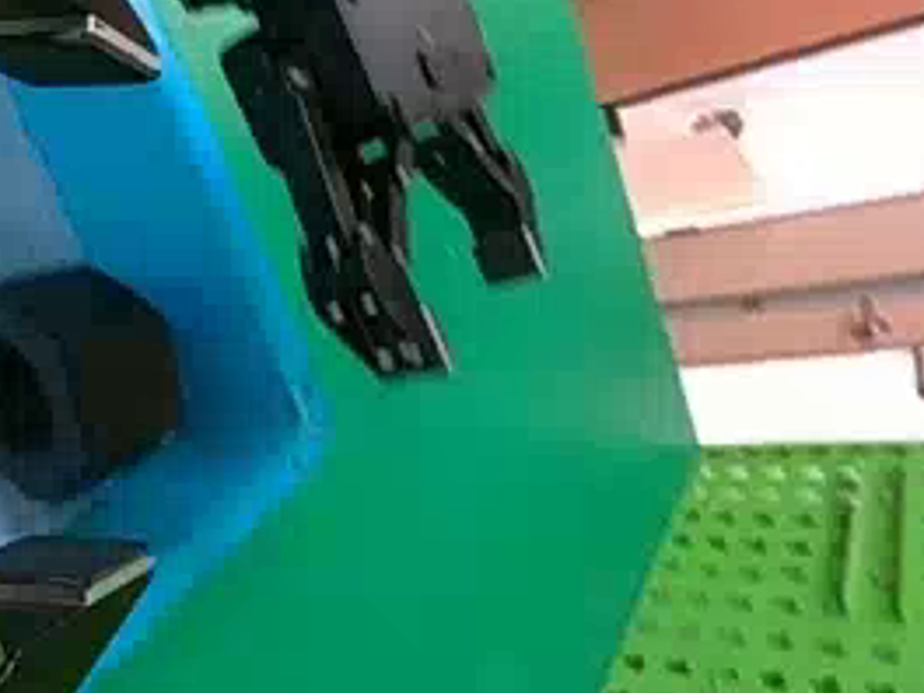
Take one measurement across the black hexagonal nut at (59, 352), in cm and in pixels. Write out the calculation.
True size ≈ 10.2 cm
Endpoints: (34, 275), (102, 481)
Size in pixels = sqrt((102 - 34)^2 + (481 - 275)^2) = 217 px
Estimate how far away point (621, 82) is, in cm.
273.8
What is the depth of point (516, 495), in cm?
71.4
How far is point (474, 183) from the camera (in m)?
0.30
